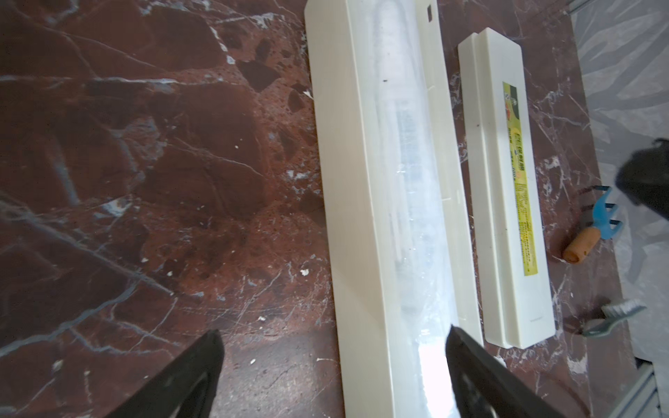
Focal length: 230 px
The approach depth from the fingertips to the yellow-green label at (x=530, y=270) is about 6in.
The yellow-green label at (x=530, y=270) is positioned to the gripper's right.
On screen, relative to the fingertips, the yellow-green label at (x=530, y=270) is higher.
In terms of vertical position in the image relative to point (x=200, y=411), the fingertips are further up.
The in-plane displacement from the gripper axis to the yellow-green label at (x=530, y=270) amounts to 9in right and 4in down.
